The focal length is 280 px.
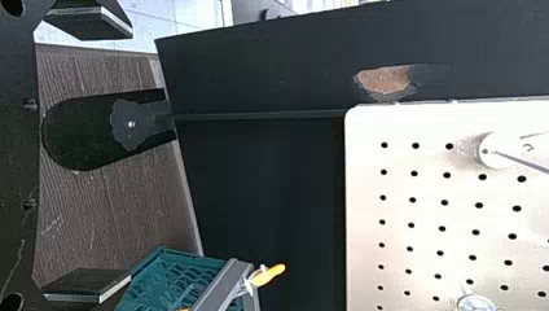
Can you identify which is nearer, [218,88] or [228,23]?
[218,88]

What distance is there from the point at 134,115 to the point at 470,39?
381 millimetres

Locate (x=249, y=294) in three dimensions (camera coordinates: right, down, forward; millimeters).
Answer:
(-33, 179, 356)

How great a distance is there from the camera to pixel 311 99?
12.97 inches

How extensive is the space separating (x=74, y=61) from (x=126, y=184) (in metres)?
0.155

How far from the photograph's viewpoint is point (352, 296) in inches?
13.64

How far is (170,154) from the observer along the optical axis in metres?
0.433

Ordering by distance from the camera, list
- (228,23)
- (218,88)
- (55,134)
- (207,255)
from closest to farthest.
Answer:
(55,134), (218,88), (207,255), (228,23)

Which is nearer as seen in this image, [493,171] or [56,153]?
[493,171]

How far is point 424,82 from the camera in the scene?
280mm

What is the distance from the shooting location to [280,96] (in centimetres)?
34.3

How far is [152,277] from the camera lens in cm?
37.2

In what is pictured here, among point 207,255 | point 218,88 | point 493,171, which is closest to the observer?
point 493,171

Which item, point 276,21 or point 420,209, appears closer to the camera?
point 420,209

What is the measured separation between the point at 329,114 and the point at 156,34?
135.2 cm

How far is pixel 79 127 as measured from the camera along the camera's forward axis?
299 mm

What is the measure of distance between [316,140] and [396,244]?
0.148 m

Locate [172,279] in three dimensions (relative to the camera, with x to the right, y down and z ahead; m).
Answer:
(-0.132, 0.161, 0.360)

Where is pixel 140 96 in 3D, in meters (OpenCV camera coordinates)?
(-0.181, -0.078, 0.375)

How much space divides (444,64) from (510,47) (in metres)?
0.051

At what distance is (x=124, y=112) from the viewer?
0.349 m

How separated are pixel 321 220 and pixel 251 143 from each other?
142mm

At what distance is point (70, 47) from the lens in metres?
0.299
